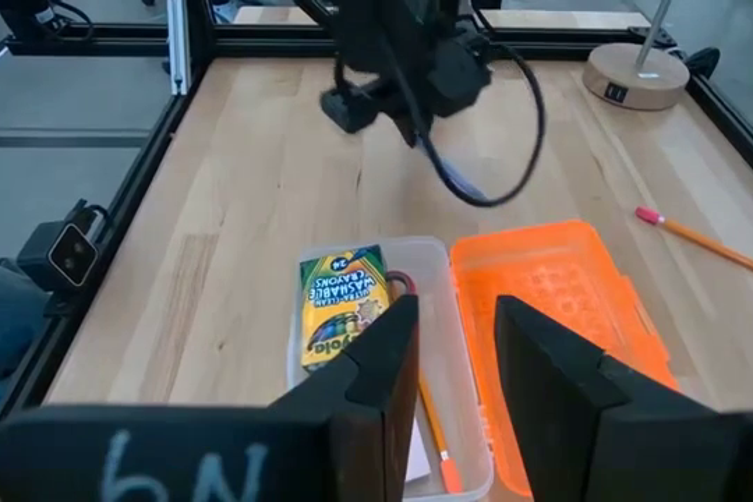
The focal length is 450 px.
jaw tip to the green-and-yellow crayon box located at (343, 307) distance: 25.0 cm.
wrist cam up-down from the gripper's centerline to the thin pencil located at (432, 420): Down 17.9 cm.
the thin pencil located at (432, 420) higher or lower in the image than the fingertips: Lower.
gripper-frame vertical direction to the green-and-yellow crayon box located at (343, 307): Down.
